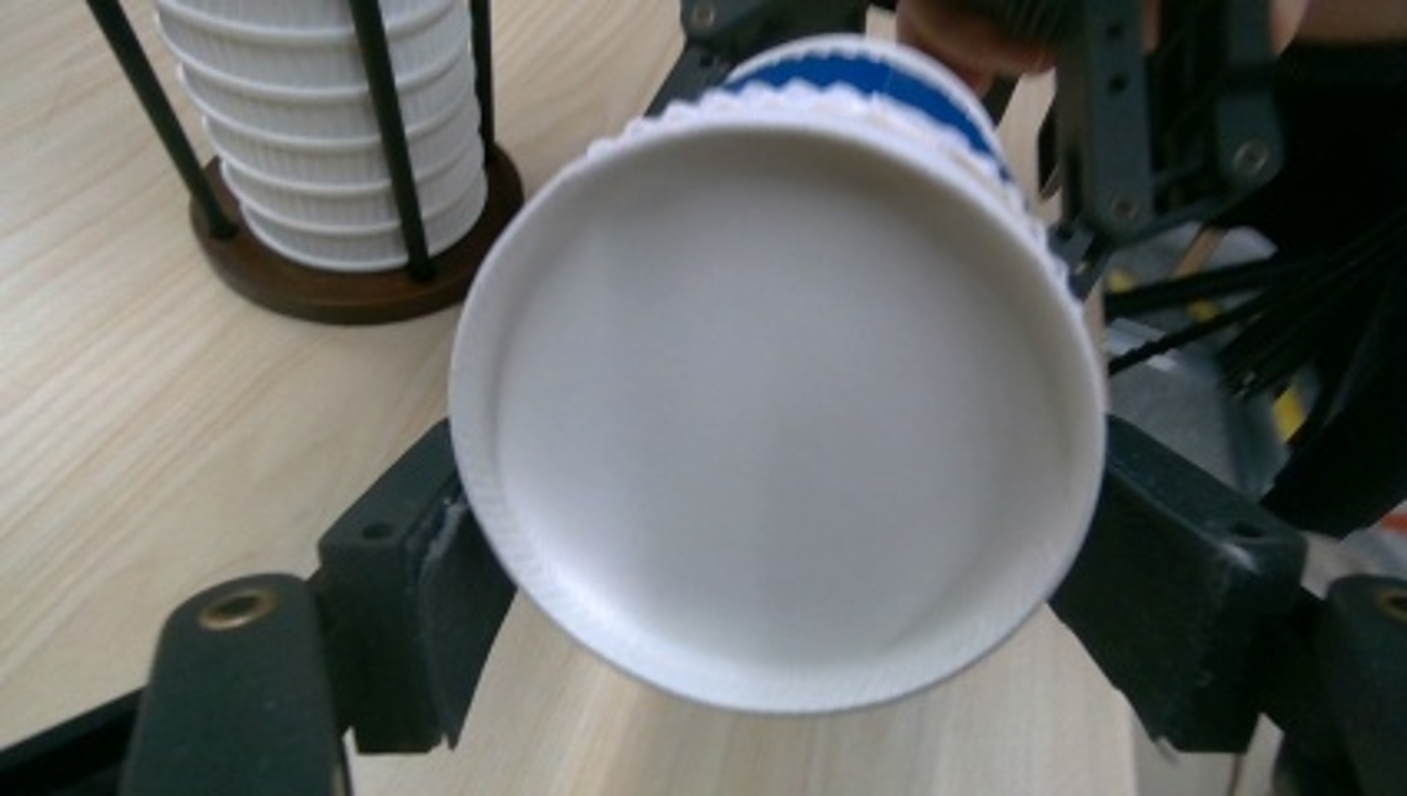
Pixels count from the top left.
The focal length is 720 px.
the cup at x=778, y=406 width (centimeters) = 5.9
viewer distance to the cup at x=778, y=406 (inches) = 2.8
